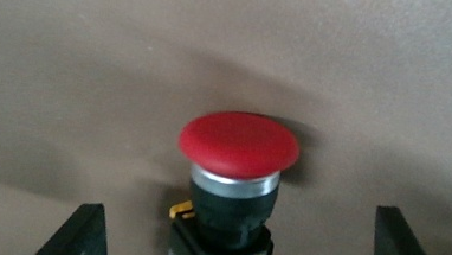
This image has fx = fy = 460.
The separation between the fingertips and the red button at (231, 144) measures 0.043m.
